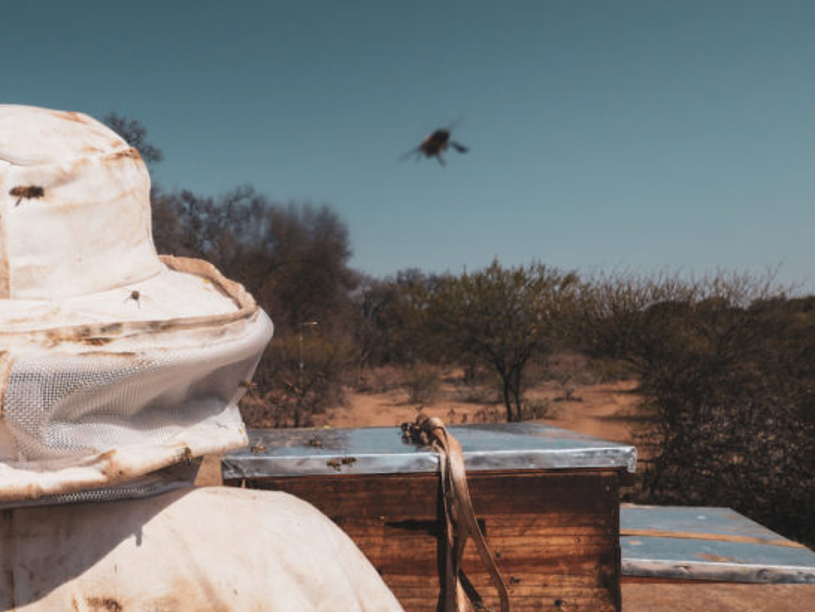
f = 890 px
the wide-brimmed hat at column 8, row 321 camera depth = 62.5 cm.
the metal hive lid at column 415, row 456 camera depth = 108.6 cm.
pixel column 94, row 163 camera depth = 64.8 cm.
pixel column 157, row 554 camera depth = 69.9 cm.
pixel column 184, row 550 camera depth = 70.4 cm.
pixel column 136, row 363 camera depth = 60.8 cm.
